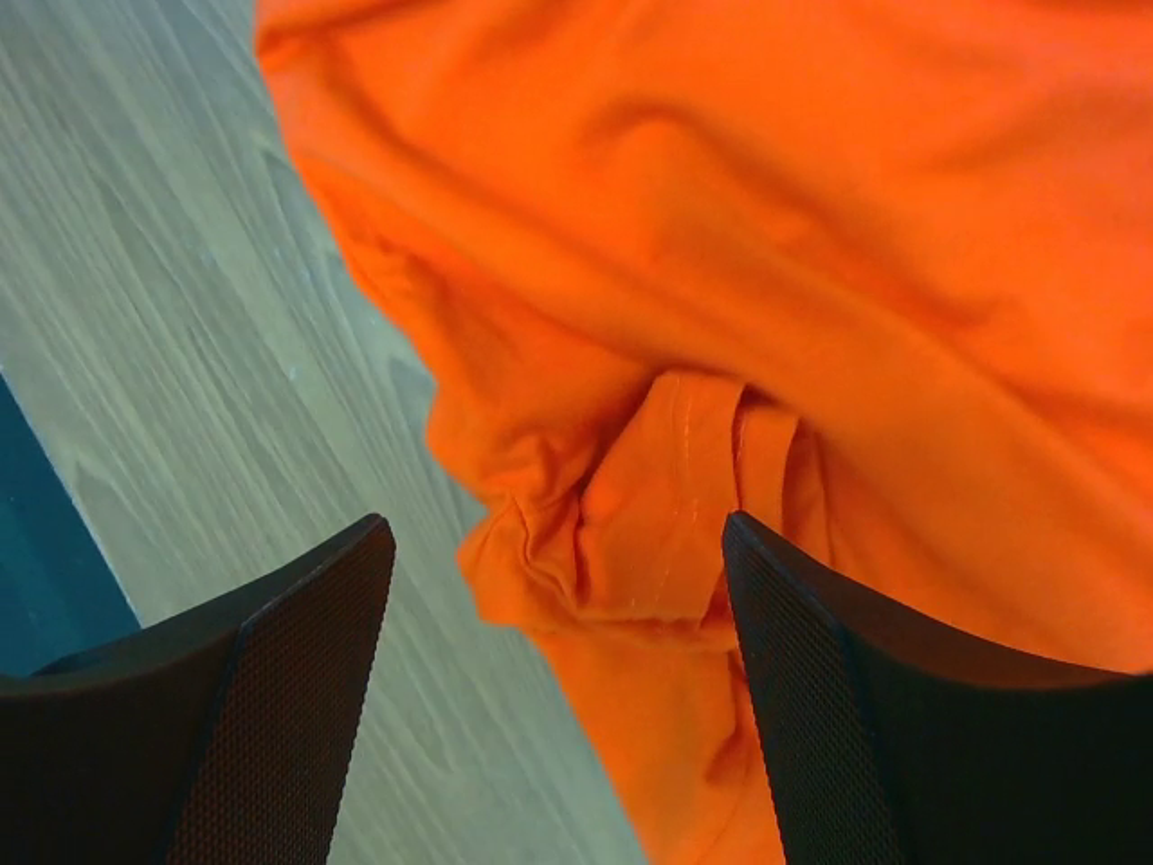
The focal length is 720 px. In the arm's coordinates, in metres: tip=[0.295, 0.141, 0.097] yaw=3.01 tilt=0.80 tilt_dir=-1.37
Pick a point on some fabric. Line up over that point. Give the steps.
Fabric: at (802, 265)
Where the gripper would land: (626, 480)
Offset right in the image ≈ 0.047 m
Offset up in the image ≈ 0.059 m
Image right, in the arm's axes = (cos(yaw), sin(yaw)) = (cos(3.01), sin(3.01)) = (-0.991, 0.131)
Image up, in the arm's axes = (-sin(yaw), cos(yaw)) = (-0.131, -0.991)
Move = offset right × image right + offset up × image up = 0.047 × (-0.991, 0.131) + 0.059 × (-0.131, -0.991) = (-0.054, -0.052) m
New position = tip + move = (0.295, 0.141) + (-0.054, -0.052) = (0.241, 0.089) m
Distance to move = √((-0.054)² + (-0.052)²) = 0.075 m
Lined up already (within 0.02 m)? 0.075 ≥ 0.02, so no
